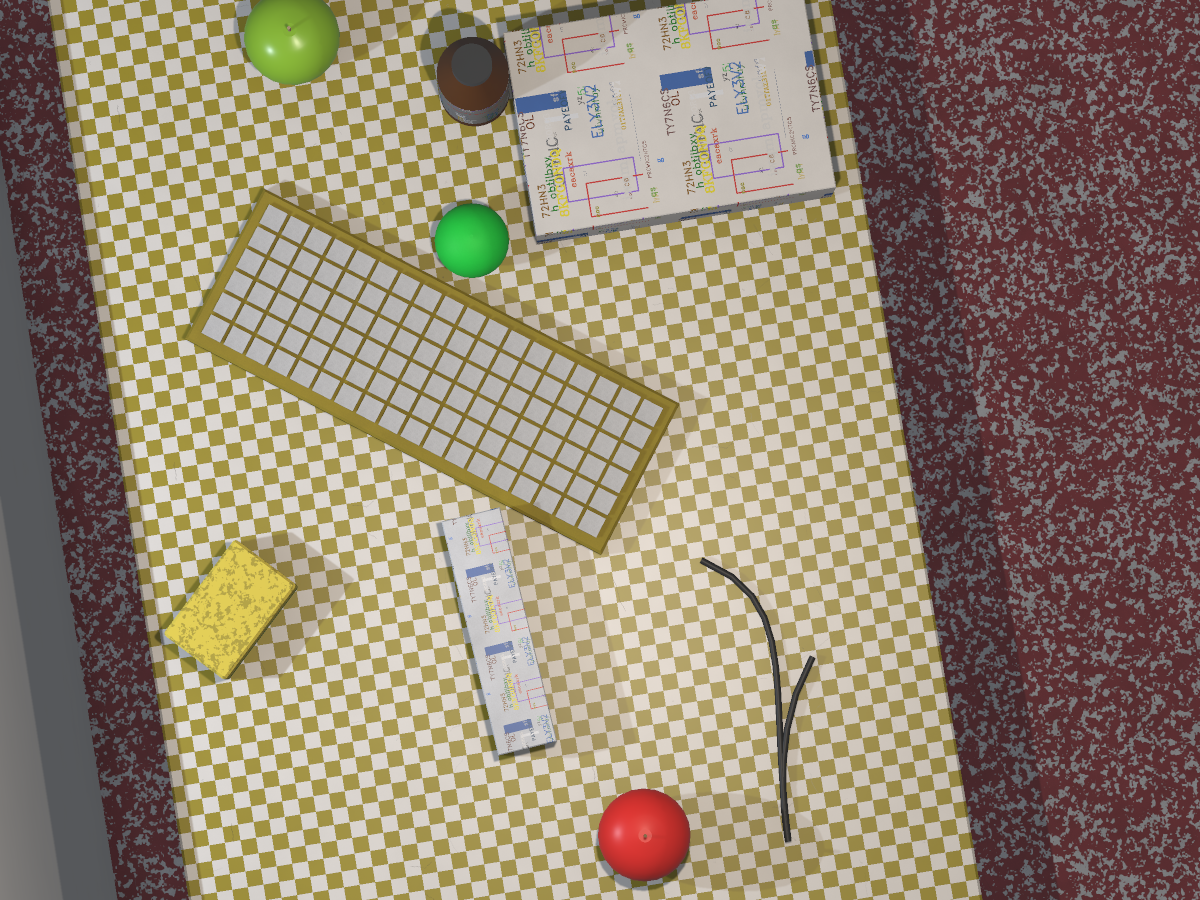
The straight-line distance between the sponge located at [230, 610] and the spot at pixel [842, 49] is 4.0 feet.
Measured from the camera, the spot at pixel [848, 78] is 14.5 feet away.
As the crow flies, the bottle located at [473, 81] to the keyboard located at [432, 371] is 0.8 feet.
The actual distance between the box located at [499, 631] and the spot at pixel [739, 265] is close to 1.1 feet.
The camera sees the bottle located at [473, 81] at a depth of 11.1 feet.
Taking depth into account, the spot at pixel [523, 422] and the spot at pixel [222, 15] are 1.3 feet apart.
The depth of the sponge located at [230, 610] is 11.4 feet.
